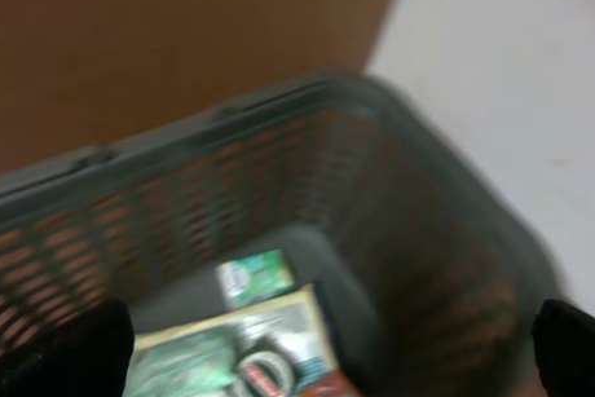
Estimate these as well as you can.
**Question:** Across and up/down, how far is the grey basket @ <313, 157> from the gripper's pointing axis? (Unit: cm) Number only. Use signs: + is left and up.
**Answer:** 1.7, -11.6

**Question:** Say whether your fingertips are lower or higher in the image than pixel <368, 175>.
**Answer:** lower

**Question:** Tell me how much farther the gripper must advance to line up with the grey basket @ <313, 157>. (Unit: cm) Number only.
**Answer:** 36.0

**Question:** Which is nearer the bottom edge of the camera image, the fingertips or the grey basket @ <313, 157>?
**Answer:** the fingertips

